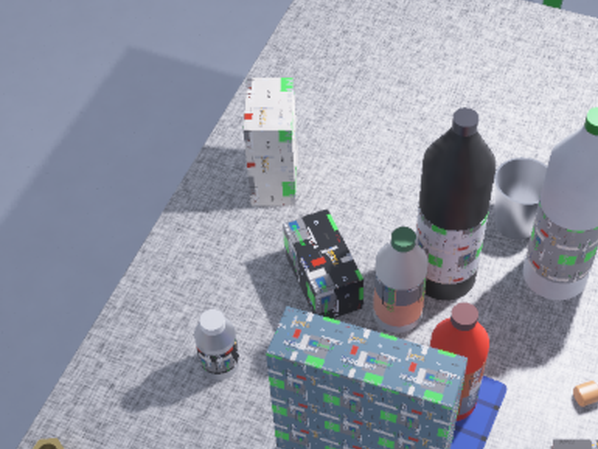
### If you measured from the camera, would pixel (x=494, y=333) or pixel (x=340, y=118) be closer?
pixel (x=494, y=333)

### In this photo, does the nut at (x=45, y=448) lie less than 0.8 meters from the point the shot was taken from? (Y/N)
N

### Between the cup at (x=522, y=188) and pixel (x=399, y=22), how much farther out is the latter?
0.28 meters

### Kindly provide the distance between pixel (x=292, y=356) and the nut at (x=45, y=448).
0.42 meters

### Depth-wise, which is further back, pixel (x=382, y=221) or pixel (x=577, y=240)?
pixel (x=382, y=221)

